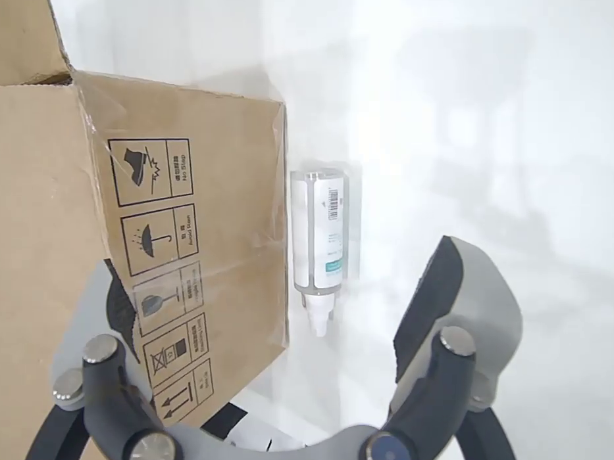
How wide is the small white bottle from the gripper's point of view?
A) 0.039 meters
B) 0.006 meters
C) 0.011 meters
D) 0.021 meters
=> A
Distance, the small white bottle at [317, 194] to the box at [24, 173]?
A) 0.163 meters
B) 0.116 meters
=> A
